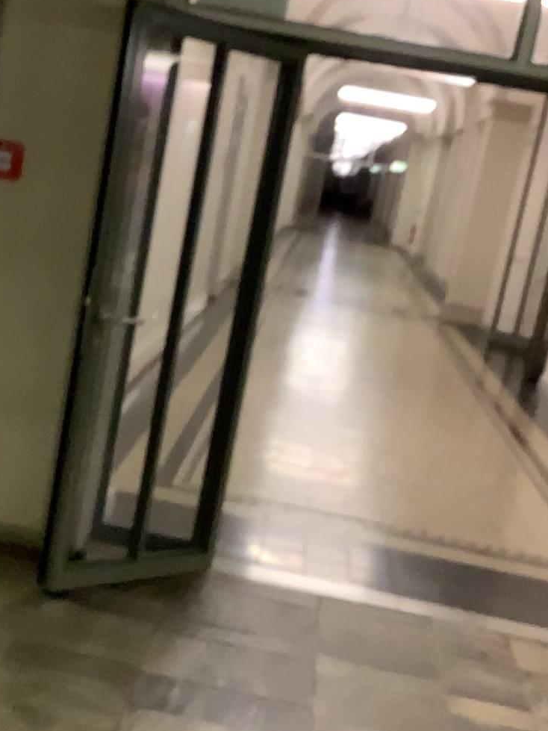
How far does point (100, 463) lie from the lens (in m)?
4.36

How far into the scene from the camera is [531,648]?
4697 millimetres

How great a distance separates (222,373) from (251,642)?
112 cm

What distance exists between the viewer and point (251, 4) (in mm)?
4904

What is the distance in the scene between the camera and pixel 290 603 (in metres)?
4.70

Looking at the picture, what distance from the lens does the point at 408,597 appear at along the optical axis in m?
4.96

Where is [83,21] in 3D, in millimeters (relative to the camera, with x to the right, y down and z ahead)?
(-705, -1271, 4424)

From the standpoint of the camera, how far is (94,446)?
4.31m

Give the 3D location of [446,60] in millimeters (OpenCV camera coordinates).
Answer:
(643, -1137, 4543)

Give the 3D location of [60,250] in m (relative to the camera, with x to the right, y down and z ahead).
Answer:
(-0.82, -0.44, 4.57)

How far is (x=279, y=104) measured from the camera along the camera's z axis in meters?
4.80

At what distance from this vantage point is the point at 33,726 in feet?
11.1

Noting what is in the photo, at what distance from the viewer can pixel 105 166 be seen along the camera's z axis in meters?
4.36

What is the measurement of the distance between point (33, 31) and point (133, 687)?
93.8 inches
